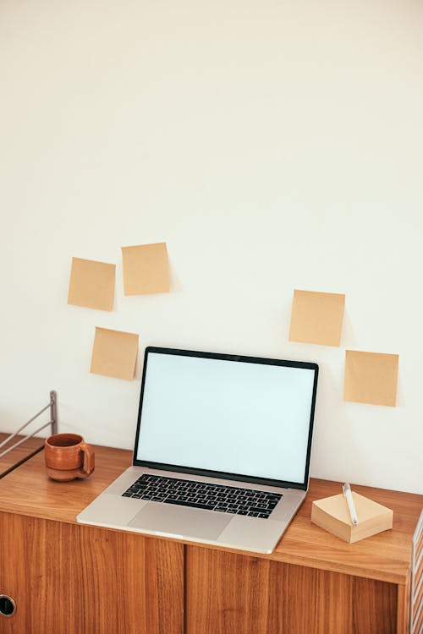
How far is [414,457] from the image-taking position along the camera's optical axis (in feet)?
5.61

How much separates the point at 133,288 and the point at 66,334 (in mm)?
226

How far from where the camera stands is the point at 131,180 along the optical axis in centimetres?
181

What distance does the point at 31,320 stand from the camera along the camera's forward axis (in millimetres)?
1956

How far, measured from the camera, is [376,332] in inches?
66.6

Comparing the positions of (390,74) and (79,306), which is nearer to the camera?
(390,74)

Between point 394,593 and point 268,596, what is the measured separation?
243 mm

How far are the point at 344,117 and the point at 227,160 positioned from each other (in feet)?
0.89

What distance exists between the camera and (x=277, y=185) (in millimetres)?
1703

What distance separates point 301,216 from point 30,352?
2.54ft

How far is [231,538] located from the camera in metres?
1.49

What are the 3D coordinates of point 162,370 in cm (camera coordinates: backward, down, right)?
(-182, 13, -12)

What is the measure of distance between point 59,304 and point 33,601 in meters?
0.69

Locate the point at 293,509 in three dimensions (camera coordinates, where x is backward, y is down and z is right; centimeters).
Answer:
(-161, 40, 17)

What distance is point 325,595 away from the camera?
1463 mm

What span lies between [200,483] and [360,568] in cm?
45

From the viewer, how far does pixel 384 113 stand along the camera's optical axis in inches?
63.3

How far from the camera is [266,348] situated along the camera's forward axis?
178 cm

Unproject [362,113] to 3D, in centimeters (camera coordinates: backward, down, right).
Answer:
(-162, -42, 32)
